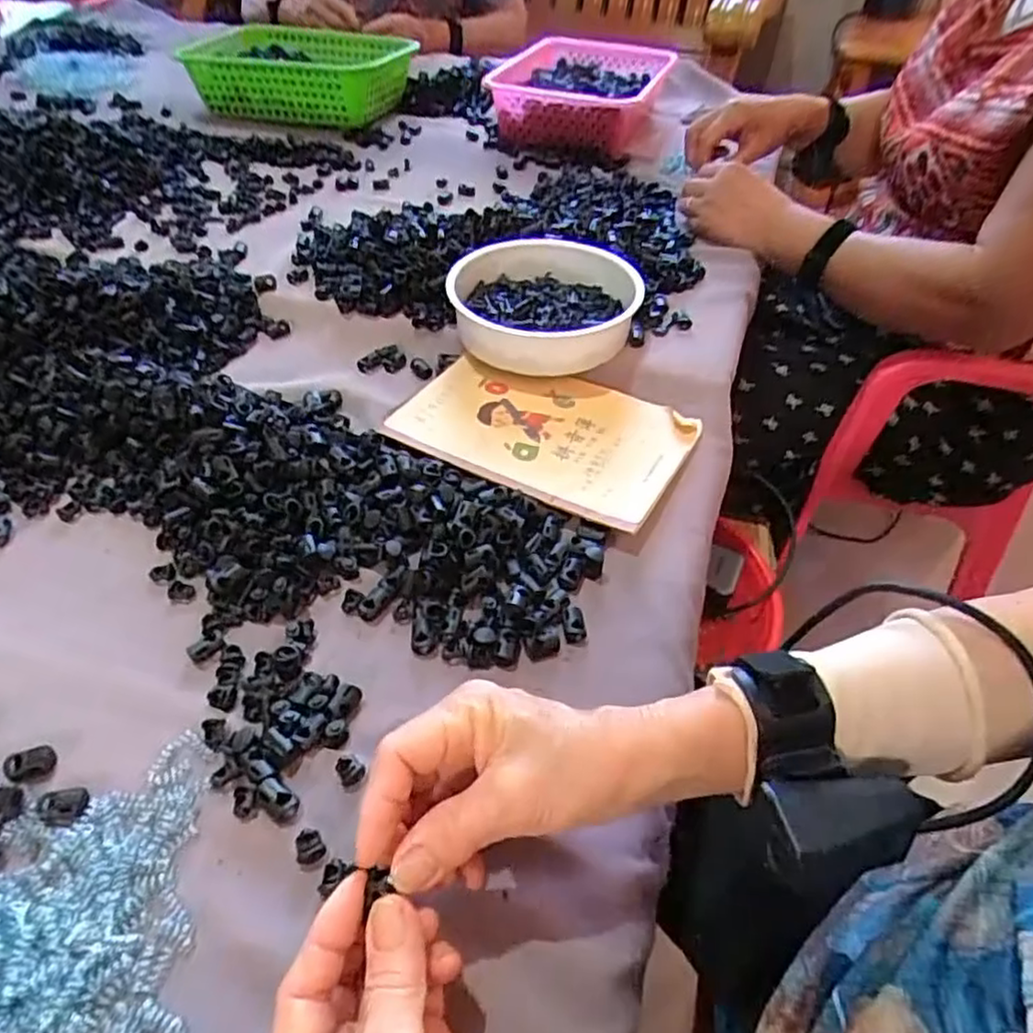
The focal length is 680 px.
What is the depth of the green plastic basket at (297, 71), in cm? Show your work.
Endpoints: (176, 58), (406, 83)
True span ≈ 33.1 cm
Apparent span = √((406 − 176)² + (83 − 58)²) = 231 px
Distance from the camera = focal length × true span ÷ apparent span = 680 × 33.1 ÷ 231 = 97.4 cm
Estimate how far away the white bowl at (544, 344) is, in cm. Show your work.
Endpoints: (447, 298), (644, 298)
True span ≈ 17.3 cm
Apparent span = 644 − 447 = 197 px
Distance from the camera = focal length × true span ÷ apparent span = 680 × 17.3 ÷ 197 = 59.7 cm
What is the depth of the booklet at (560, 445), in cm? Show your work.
Endpoints: (427, 384), (671, 480)
True span ≈ 20.2 cm
Apparent span = √((671 − 427)² + (480 − 384)²) = 262 px
Distance from the camera = focal length × true span ÷ apparent span = 680 × 20.2 ÷ 262 = 52.4 cm
